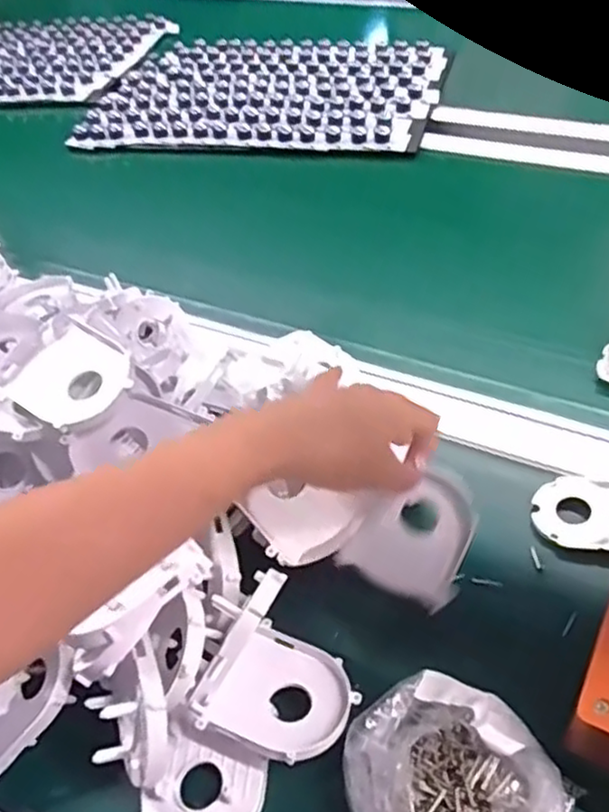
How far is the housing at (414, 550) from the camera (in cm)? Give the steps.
Edge pixels: (445, 472), (383, 589)
Actual size ~ 8.0 cm
Size in pixels = sqrt((445 - 383)**2 + (589 - 472)**2) = 132 px
Focal length ~ 690 px
Distance = focal length * actual size / size in pixels = 690 * 8.0 / 132 = 41.8 cm
